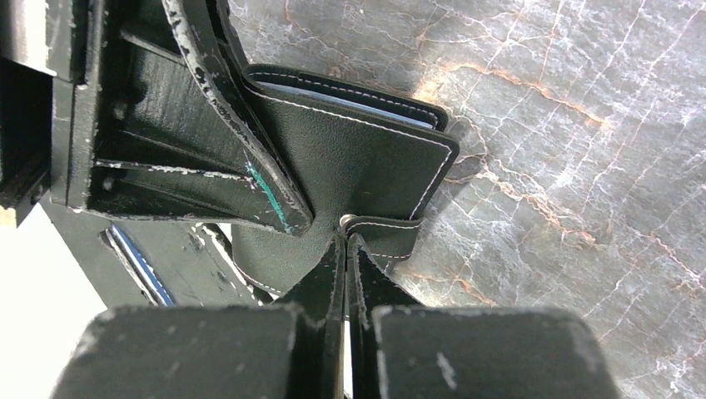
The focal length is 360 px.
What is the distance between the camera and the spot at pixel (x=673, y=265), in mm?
130 millimeters.
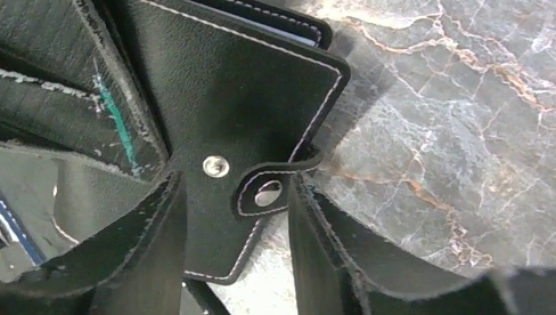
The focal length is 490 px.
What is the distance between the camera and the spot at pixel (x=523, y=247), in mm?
167 millimeters.
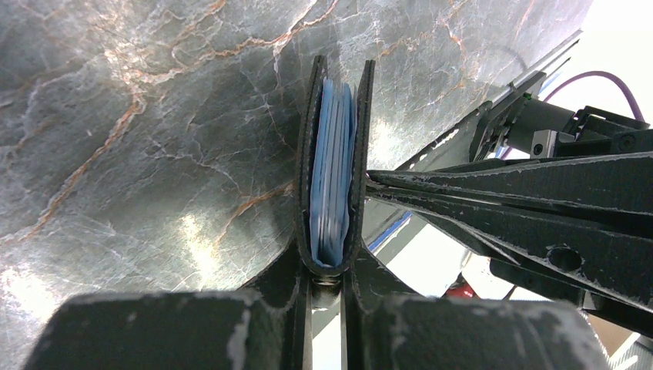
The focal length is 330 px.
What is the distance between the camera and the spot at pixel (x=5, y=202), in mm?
78 millimeters.
